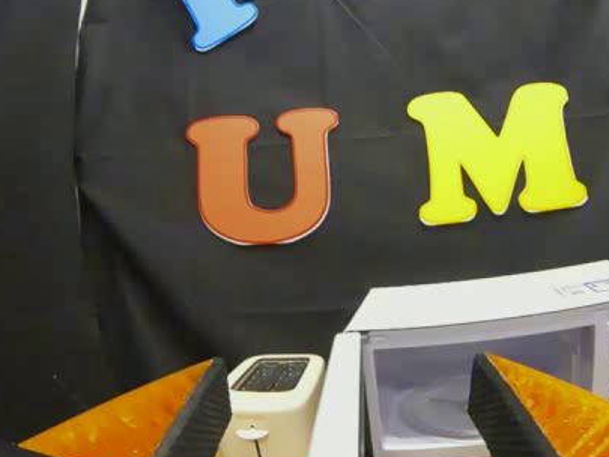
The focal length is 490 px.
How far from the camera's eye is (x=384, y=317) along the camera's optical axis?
56.0 centimetres

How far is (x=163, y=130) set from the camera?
962 millimetres

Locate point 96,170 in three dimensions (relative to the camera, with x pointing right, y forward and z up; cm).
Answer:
(-45.4, 97.4, 12.7)

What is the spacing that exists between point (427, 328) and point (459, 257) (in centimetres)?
41.6

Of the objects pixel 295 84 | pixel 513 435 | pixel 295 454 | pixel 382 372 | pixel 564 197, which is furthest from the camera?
pixel 295 84

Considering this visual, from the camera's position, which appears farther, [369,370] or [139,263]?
[139,263]

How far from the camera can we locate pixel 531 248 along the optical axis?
84.4 centimetres

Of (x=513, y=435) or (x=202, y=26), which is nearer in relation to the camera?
(x=513, y=435)

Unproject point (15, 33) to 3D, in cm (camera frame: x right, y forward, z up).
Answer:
(-61.0, 78.3, 41.5)

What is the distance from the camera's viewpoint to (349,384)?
0.357 metres

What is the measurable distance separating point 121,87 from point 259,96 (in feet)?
1.060

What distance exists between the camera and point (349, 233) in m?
0.910

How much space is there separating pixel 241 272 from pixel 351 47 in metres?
0.560

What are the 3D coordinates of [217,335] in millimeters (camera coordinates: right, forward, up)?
(-178, 944, -249)

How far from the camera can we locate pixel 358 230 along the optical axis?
90.7cm

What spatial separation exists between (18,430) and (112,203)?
22.93 inches

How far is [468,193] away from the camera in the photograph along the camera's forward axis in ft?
2.856

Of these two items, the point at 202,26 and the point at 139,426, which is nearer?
the point at 139,426

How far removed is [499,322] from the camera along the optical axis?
478 millimetres

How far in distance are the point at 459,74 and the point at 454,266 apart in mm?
431

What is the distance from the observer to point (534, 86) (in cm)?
84.0

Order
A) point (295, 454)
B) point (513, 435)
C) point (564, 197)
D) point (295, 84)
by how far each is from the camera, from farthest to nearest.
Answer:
point (295, 84) > point (564, 197) > point (295, 454) > point (513, 435)

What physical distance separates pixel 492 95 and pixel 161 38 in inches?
28.69
